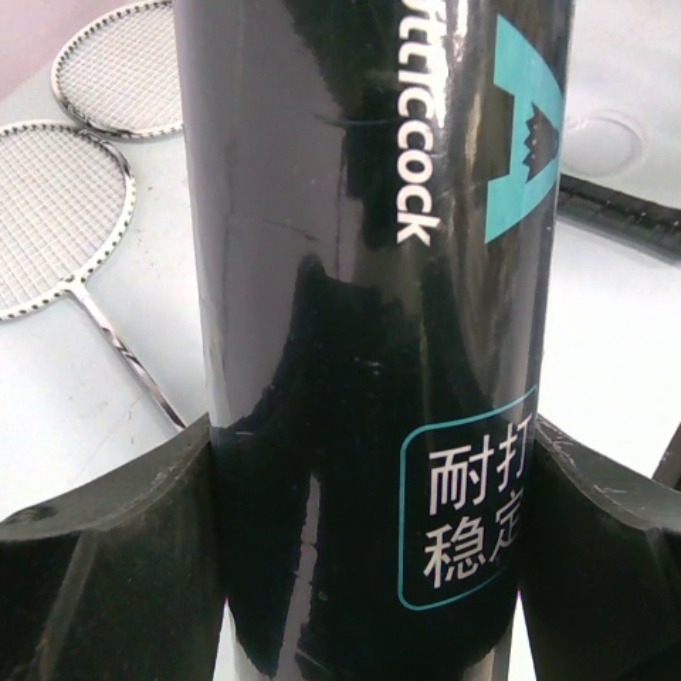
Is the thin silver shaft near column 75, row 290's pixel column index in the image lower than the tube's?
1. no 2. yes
2.

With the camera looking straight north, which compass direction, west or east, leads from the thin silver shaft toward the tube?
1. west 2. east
2.

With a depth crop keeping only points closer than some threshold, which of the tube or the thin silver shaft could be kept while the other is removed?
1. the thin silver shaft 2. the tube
2.

